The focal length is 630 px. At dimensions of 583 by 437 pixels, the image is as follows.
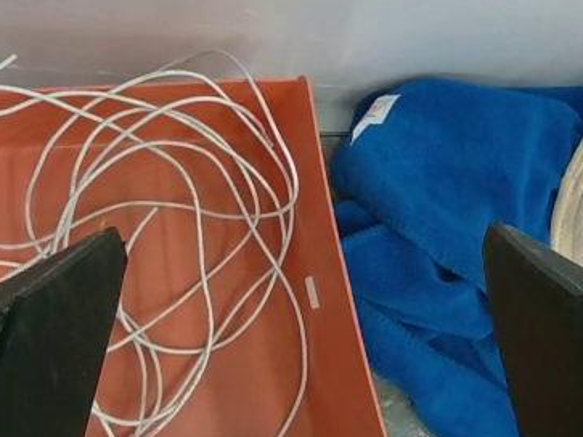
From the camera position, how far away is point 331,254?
10.18 inches

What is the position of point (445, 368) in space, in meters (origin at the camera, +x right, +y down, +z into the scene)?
(0.077, 0.074, 0.316)

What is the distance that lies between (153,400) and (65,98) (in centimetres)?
12.9

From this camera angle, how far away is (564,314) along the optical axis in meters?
0.103

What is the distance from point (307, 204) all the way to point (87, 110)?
9.8cm

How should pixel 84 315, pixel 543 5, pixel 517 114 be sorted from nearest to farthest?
pixel 84 315, pixel 543 5, pixel 517 114

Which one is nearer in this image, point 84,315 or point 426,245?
point 84,315

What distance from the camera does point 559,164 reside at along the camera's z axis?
1.189 feet

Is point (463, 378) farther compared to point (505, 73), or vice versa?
point (505, 73)

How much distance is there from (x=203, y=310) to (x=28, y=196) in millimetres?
90

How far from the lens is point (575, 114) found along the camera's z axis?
14.69 inches

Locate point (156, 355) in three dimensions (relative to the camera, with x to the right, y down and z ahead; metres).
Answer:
(-0.057, 0.058, 0.274)

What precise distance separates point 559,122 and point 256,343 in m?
0.221

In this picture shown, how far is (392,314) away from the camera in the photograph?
1.021 feet

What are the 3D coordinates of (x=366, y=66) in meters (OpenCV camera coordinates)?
(0.041, -0.081, 0.331)

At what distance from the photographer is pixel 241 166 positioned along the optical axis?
275mm

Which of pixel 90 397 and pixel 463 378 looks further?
pixel 463 378

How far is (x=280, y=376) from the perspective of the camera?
29.4 centimetres

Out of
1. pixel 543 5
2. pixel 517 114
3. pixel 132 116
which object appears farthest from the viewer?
pixel 517 114

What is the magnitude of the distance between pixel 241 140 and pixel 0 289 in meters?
0.204

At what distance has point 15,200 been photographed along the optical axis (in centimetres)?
27.2

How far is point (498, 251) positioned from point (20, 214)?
209 millimetres

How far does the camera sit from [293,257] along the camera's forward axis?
29.2 cm
